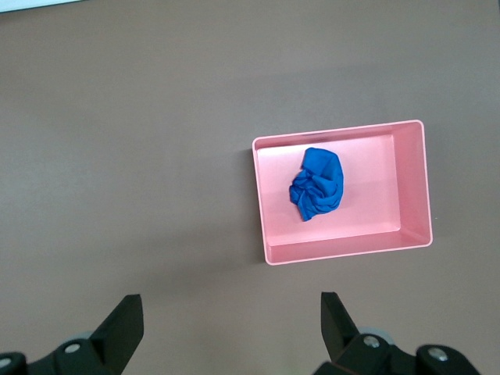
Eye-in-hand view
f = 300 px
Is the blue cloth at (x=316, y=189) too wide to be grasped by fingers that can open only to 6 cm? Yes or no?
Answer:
yes
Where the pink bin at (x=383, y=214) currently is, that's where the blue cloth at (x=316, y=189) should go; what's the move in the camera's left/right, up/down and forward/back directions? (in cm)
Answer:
right 16 cm, down 5 cm, forward 5 cm
